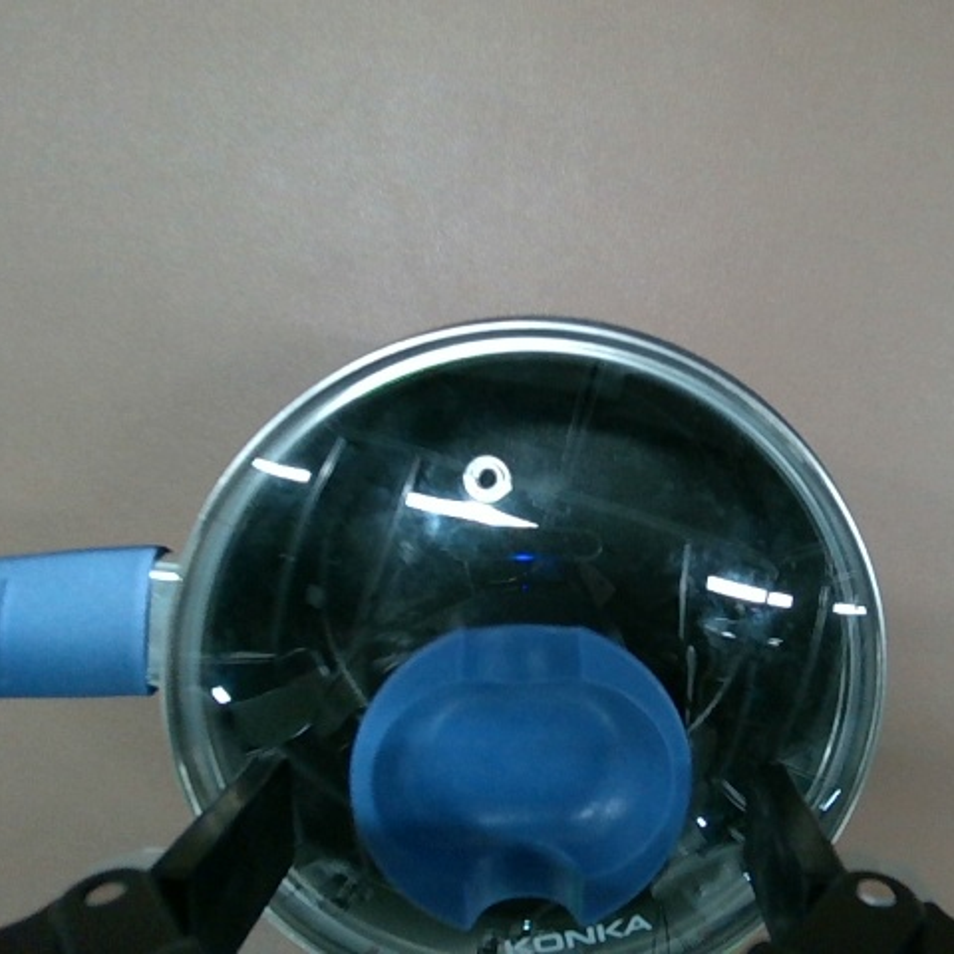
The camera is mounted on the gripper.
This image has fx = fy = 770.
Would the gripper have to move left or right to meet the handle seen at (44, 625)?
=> Left.
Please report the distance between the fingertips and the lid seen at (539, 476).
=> 6.5 centimetres.
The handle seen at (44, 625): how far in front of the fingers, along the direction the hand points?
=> 1.1 centimetres.
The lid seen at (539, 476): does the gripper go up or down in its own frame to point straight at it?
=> Up.
